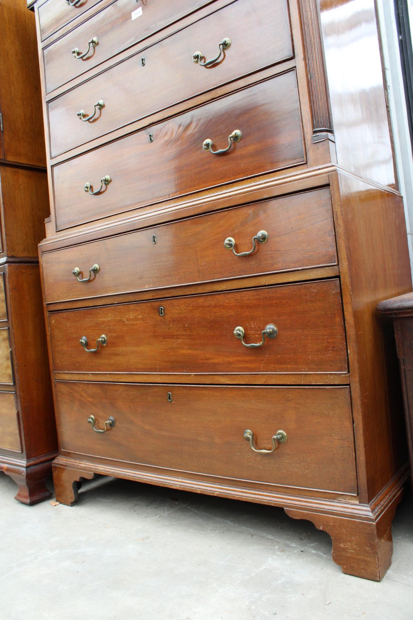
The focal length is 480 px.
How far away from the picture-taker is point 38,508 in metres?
1.79

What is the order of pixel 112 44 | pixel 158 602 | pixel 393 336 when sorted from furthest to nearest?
pixel 112 44 → pixel 393 336 → pixel 158 602

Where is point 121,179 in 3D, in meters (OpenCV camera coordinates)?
(-0.28, -0.43, 1.58)

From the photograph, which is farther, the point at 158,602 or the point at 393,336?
the point at 393,336

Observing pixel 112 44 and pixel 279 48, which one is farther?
pixel 112 44

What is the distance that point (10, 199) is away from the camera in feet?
6.33

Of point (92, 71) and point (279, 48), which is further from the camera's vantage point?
point (92, 71)

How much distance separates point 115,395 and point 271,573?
73 centimetres

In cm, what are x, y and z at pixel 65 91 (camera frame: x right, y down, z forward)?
(-51, -79, 174)

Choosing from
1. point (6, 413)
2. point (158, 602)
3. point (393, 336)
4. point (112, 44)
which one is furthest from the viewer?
point (6, 413)

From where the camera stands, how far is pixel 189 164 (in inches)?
55.2

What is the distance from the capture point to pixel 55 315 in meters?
1.79

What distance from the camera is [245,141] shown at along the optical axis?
1.29 m

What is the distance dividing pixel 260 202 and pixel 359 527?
811 mm

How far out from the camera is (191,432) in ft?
4.65

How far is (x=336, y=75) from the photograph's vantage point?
1251mm

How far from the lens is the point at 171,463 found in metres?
1.47

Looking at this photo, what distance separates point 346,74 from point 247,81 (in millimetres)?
278

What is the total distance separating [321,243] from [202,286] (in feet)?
1.21

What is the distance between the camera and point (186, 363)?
1405 millimetres

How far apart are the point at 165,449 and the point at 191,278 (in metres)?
0.54

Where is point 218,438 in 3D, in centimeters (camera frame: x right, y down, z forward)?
(3, 36, 136)

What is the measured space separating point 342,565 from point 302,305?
0.62 m
